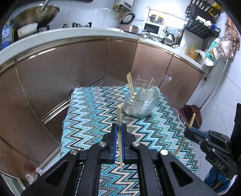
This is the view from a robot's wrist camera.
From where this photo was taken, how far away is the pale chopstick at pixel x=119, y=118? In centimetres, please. 11.7 centimetres, roughly.
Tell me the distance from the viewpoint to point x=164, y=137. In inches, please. Depth: 14.4 inches.
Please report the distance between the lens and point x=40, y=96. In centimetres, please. 30.1 centimetres, roughly.
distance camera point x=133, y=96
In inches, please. That's 14.8 inches.
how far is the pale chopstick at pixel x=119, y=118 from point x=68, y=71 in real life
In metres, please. roughly 0.411 metres
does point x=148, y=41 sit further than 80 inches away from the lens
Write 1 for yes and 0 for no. 0
